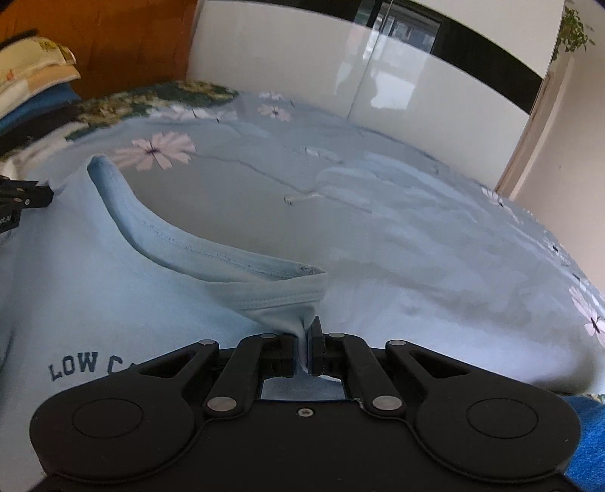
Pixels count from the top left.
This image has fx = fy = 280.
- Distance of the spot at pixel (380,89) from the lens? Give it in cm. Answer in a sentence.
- The spot at pixel (380,89) sits about 135.3cm away.
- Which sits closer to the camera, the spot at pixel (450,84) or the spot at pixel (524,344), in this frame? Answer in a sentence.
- That would be the spot at pixel (524,344).
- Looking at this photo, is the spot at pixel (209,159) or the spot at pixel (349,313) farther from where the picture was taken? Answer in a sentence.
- That's the spot at pixel (209,159).
